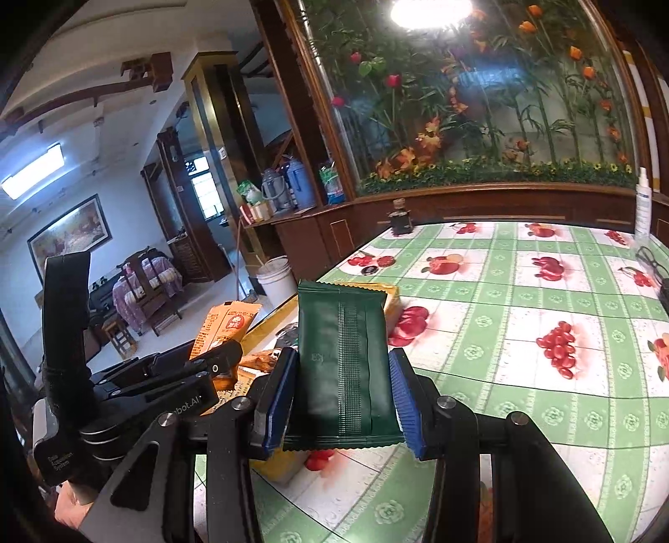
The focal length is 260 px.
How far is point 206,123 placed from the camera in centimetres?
178.5

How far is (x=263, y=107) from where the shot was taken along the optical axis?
359.8 centimetres

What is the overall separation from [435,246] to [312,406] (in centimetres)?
51.9

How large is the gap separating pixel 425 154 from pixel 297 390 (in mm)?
1392

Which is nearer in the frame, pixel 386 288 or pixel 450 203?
pixel 386 288

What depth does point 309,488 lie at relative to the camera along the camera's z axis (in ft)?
0.58

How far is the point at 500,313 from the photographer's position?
0.979 feet

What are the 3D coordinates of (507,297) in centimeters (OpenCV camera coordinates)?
(24.3, 1.5, 32.0)

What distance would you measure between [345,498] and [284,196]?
6.007ft

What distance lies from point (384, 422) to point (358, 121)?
62.68 inches

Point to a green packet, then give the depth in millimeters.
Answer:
[343, 359], 121 millimeters

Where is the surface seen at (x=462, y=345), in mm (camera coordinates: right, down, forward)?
(144, 69, 278)

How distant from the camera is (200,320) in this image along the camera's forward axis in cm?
254.3

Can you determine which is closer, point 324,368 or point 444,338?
point 324,368

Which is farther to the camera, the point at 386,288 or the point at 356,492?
the point at 386,288

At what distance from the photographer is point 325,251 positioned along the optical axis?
1.67m

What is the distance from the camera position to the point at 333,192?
1.59 metres

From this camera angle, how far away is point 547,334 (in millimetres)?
232
